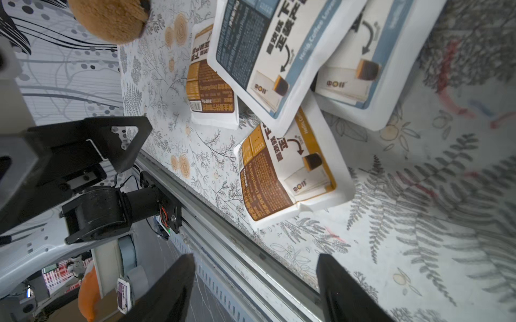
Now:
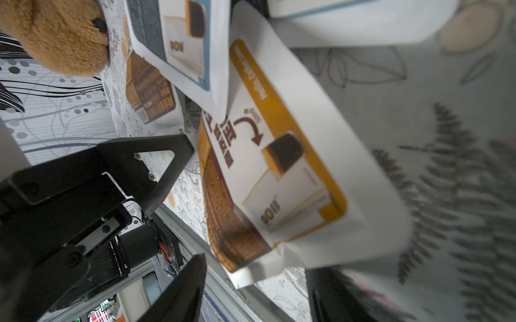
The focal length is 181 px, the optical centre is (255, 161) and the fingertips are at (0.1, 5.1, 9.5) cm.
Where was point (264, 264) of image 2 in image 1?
[285, 213]
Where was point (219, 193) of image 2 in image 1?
[266, 173]
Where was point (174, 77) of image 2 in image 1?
[249, 100]
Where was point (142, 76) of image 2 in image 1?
[209, 82]
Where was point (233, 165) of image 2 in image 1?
[282, 160]
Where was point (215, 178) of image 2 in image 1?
[265, 164]
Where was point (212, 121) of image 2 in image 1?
[270, 134]
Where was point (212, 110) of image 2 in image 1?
[273, 129]
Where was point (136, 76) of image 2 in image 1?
[203, 79]
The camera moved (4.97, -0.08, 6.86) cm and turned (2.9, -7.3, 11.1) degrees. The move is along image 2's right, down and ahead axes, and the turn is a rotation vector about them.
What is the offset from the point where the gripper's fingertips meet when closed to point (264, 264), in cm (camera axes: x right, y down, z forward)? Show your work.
Same point in image 1: (285, 213)
Lens distortion: small
Corrected for the turn = (285, 213) rotated by (-2.9, 7.3, -11.1) degrees = (321, 216)
Parallax in x = 321 − 264 = 57 px
Pixels from centre = 321 − 255 = 66 px
Depth = (focal length × move right − pixels from centre × move ahead) / parallax = (181 × 4.97 − 66 × 6.86) / 57 = (899.57 − 452.76) / 57 = 446.81 / 57 = 7.8 cm
Right of the camera ≈ 0.4 cm
Down from the camera ≈ 4.2 cm
From the fingertips = (right, down, depth) − fingertips = (0.4, 4.2, 7.8) − (0.1, 5.1, 9.5) = (0.3, -0.9, -1.7) cm
Between the fingers? maybe
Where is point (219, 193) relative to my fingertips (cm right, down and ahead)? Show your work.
Same point in image 1: (266, 173)
Lens distortion: small
Corrected for the turn = (266, 173) rotated by (-2.9, 7.3, -11.1) degrees = (292, 178)
Parallax in x = 292 − 219 = 73 px
Pixels from centre = 292 − 255 = 37 px
Depth = (focal length × move right − pixels from centre × move ahead) / parallax = (181 × 4.97 − 37 × 6.86) / 73 = (899.57 − 253.82) / 73 = 645.75 / 73 = 8.8 cm
Right of the camera = (x − centre x) × depth / focal length = (219 − 255) × 8.8 / 181 = -1.8 cm
Down from the camera = (y − centre y) × depth / focal length = (193 − 161) × 8.8 / 181 = 1.6 cm
From the fingertips = (right, down, depth) − fingertips = (-1.8, 1.6, 8.8) − (0.1, 5.1, 9.5) = (-1.9, -3.5, -0.7) cm
Between the fingers? no
